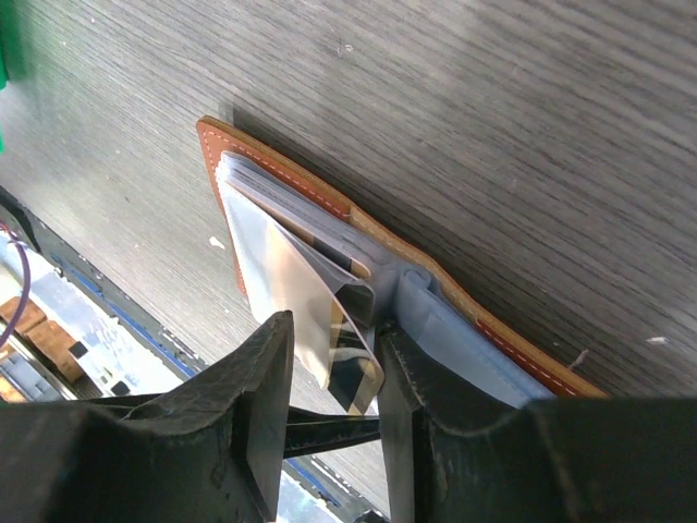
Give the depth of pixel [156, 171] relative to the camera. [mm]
Roughly 204 mm

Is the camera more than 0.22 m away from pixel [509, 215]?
No

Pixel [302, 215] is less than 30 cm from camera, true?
Yes

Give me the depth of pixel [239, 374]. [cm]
Roughly 9.3 cm

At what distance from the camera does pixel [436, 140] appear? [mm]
Roughly 105 mm

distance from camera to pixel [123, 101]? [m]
Roughly 0.181 m

